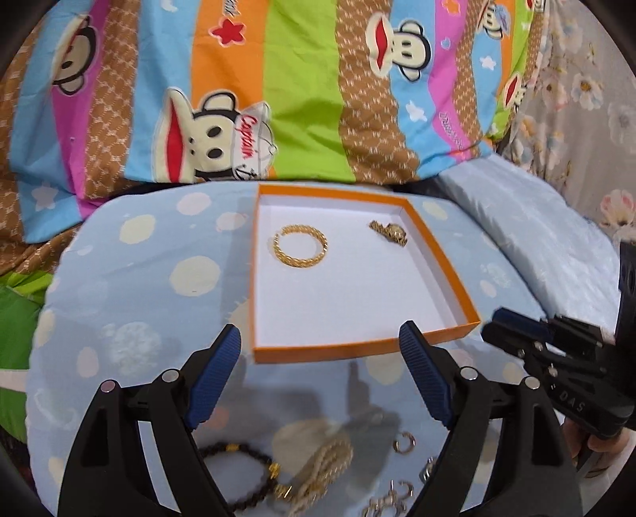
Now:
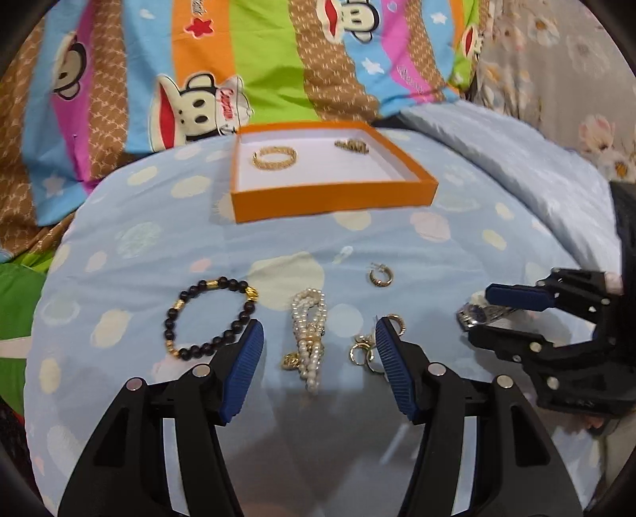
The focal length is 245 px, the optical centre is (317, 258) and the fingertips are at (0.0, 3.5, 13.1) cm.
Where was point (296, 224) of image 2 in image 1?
[324, 373]
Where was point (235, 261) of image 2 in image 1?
[257, 419]
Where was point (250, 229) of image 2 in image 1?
[270, 373]
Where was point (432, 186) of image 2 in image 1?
[474, 325]
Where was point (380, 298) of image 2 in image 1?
[398, 464]
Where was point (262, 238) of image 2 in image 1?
[285, 391]
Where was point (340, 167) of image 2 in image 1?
[374, 267]
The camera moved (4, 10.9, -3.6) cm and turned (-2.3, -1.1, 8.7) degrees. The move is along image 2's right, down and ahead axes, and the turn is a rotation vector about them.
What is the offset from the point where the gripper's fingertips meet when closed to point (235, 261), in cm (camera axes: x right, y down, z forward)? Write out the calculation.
In image 1: (257, 419)
Lens distortion: too large to triangulate
Depth ≈ 18.1 cm
Right of the camera ≈ -6.3 cm
Down from the camera ≈ 0.3 cm
Offset = (right, down, depth) - fingertips = (-6.3, 0.3, 18.1) - (0.0, 3.5, 13.1) = (-6.3, -3.2, 5.0) cm
Between the fingers? no
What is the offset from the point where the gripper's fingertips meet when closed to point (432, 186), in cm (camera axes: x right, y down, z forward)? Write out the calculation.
In image 1: (474, 325)
Lens distortion: too large to triangulate
Depth ≈ 22.9 cm
Right of the camera ≈ 12.0 cm
Down from the camera ≈ -7.5 cm
Offset = (right, down, depth) - fingertips = (12.0, -7.5, 22.9) - (0.0, 3.5, 13.1) = (12.0, -11.0, 9.8) cm
Between the fingers? no
